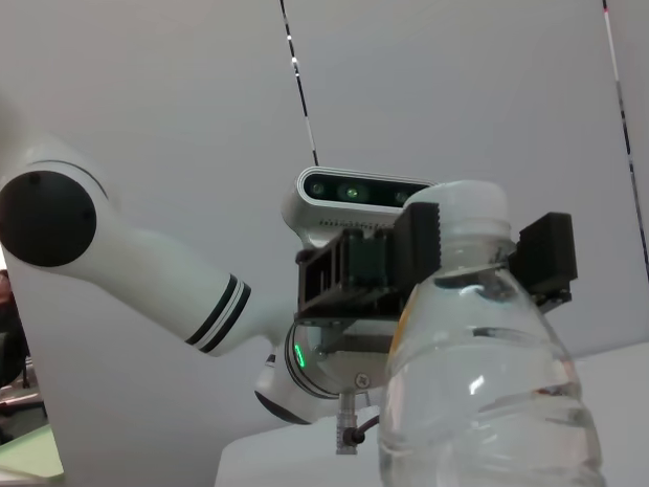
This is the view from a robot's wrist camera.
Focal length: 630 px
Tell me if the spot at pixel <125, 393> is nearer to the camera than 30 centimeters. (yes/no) No.
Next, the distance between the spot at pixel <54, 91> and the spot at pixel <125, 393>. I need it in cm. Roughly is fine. 38 centimeters.
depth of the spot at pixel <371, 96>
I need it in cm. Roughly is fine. 81 centimeters.
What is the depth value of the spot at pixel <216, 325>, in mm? 448 millimeters.
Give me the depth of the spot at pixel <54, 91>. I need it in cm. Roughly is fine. 78 centimeters.
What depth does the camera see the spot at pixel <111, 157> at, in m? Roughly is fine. 0.80 meters.
